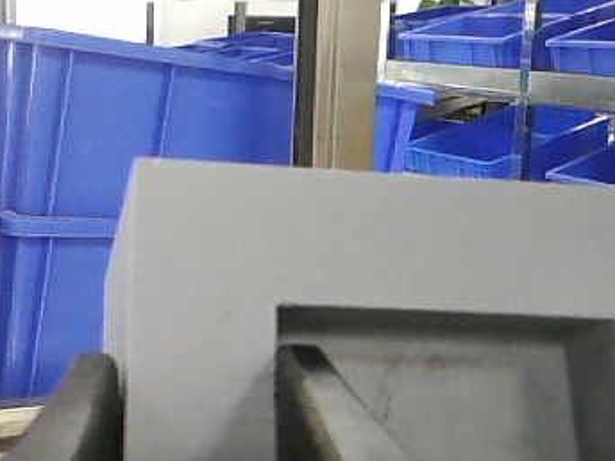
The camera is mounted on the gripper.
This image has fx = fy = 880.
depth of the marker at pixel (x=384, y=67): Not in frame.
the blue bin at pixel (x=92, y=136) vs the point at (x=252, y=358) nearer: The point at (x=252, y=358).
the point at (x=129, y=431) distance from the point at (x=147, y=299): 1.6 centimetres.
